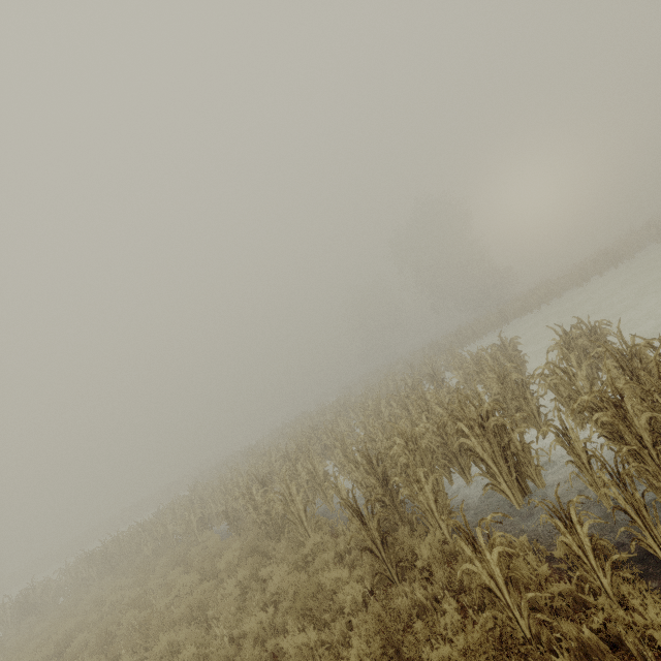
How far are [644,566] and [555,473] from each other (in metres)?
2.61

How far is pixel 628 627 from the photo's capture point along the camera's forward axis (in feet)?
9.75

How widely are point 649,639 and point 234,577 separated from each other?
340 inches

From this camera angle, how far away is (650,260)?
23141 mm

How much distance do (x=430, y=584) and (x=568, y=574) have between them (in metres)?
1.85

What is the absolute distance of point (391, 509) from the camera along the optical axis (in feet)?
22.1

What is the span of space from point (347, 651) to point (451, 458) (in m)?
4.38

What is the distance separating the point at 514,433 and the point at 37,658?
14.9 m

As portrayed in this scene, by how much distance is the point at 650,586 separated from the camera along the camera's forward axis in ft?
11.4

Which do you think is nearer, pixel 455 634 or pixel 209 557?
pixel 455 634

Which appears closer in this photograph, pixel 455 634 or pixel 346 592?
pixel 455 634

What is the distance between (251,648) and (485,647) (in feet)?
13.1

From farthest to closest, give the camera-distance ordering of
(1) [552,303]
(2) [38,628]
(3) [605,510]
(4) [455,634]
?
(1) [552,303], (2) [38,628], (3) [605,510], (4) [455,634]

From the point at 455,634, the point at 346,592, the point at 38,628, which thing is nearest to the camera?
the point at 455,634

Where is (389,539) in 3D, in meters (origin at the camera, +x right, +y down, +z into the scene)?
(1.10, 3.86, 6.10)

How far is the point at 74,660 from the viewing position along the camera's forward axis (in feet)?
26.1

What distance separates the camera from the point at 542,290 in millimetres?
27406

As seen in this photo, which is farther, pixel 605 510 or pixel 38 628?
pixel 38 628

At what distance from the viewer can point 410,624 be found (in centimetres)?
427

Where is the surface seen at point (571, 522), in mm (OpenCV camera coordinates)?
(2637, 2095, 3613)
